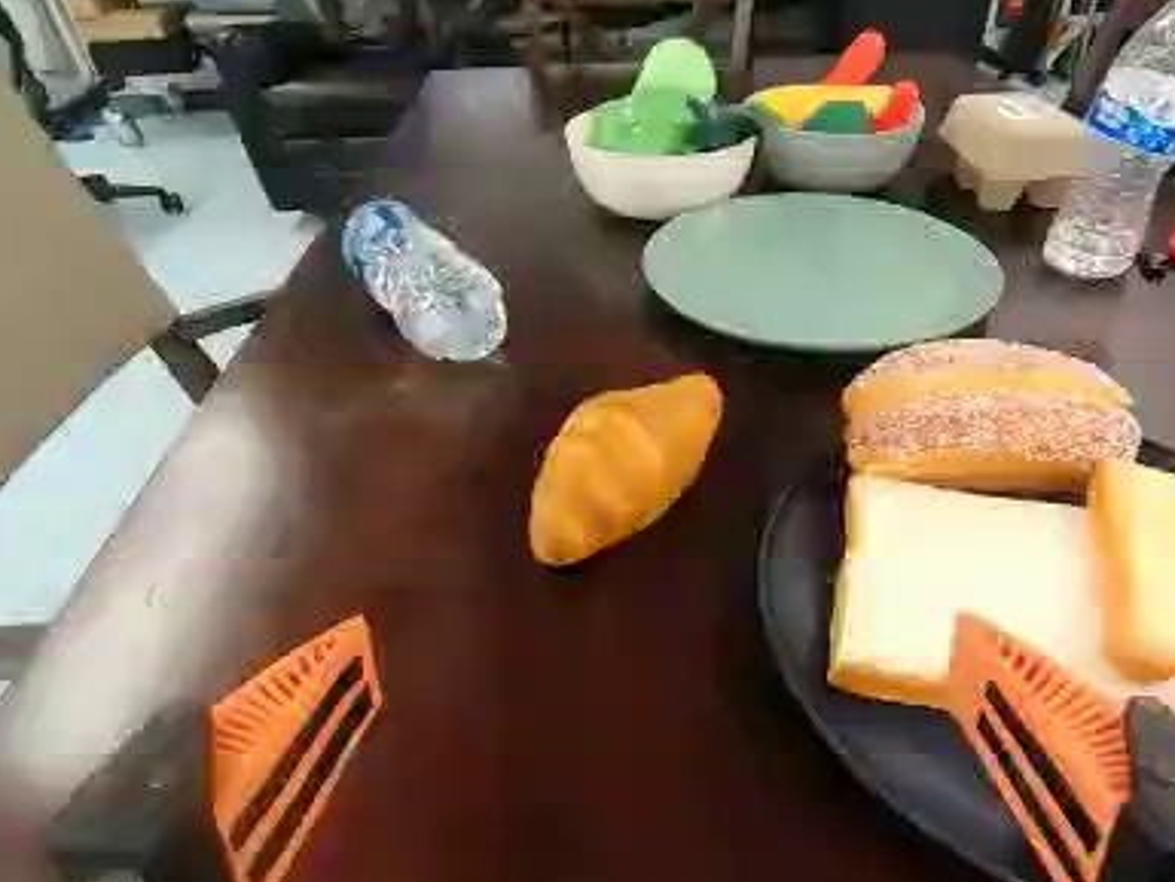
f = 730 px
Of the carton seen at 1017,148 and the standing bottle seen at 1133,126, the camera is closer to the standing bottle.
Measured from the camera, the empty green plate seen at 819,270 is 53 centimetres away.
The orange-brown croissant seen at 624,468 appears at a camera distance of 32 centimetres.
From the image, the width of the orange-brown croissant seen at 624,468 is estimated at 7 centimetres.
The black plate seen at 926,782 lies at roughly 24 centimetres from the camera.
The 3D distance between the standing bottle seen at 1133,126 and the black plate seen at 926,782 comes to 46 centimetres.
